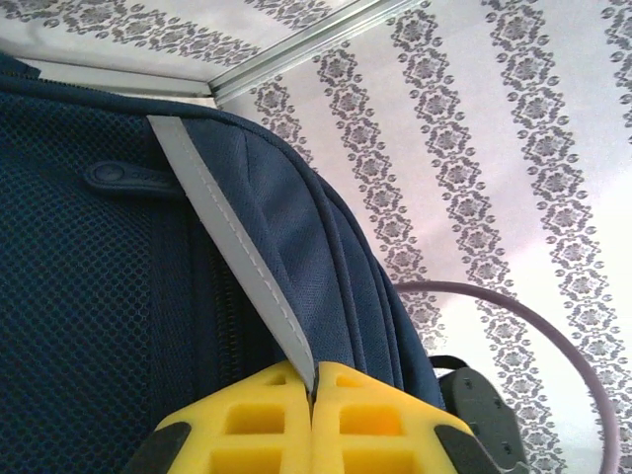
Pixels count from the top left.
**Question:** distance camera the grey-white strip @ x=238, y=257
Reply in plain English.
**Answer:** In camera coordinates, the grey-white strip @ x=238, y=257 has a depth of 9.1 centimeters.

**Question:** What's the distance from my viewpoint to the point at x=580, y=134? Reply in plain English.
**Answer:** Measured from the camera, the point at x=580, y=134 is 57.5 centimeters away.

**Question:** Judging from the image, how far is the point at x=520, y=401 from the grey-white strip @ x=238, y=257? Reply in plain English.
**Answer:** The distance separating the point at x=520, y=401 and the grey-white strip @ x=238, y=257 is roughly 81.9 centimeters.

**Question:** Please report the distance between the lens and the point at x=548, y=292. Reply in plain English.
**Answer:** Measured from the camera, the point at x=548, y=292 is 65.6 centimeters away.

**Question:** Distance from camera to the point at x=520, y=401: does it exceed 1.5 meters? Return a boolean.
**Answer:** False

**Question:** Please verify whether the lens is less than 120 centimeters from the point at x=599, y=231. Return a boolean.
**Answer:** True

